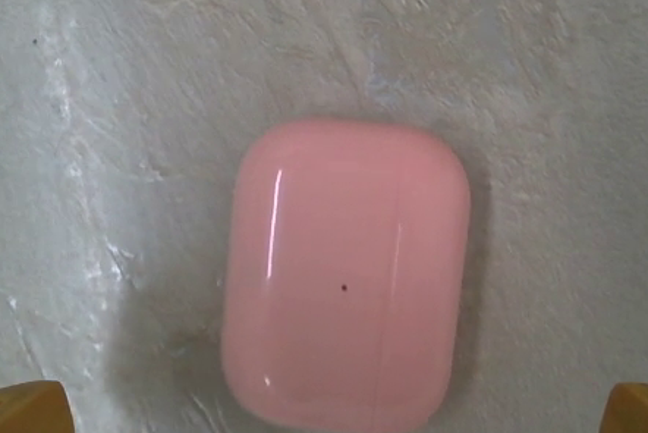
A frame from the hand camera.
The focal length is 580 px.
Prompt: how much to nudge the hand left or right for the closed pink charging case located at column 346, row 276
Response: right by 0.002 metres

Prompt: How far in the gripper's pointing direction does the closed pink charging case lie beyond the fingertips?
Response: approx. 0.020 metres

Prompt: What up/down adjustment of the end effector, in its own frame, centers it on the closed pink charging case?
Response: up by 0.013 metres

